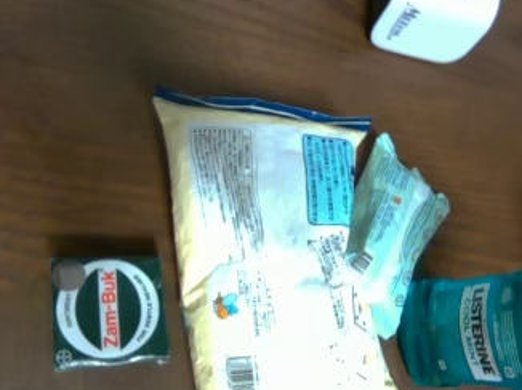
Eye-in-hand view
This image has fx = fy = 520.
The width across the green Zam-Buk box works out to 5.8 cm.
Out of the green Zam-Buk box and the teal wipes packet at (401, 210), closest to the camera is the green Zam-Buk box.
